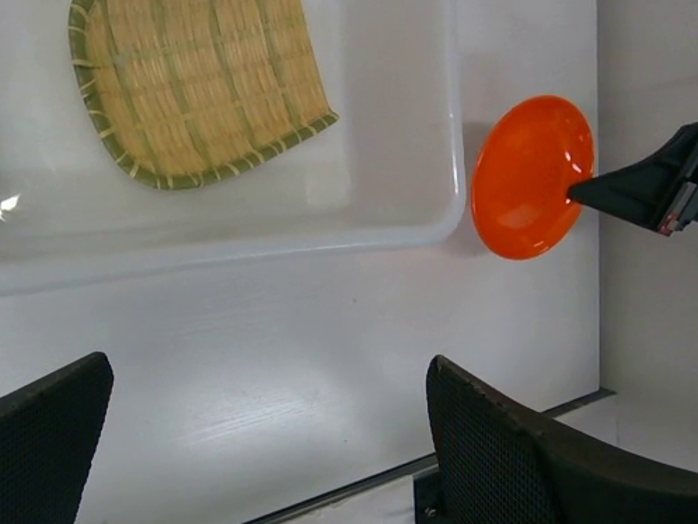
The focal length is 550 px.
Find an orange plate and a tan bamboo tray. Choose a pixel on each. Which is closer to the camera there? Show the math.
Orange plate: at (537, 154), depth ≈ 52.5 cm
Tan bamboo tray: at (198, 74), depth ≈ 45.5 cm
Depths: 45.5 < 52.5
Answer: tan bamboo tray
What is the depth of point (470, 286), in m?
0.647
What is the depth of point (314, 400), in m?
0.555
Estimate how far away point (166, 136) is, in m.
0.441
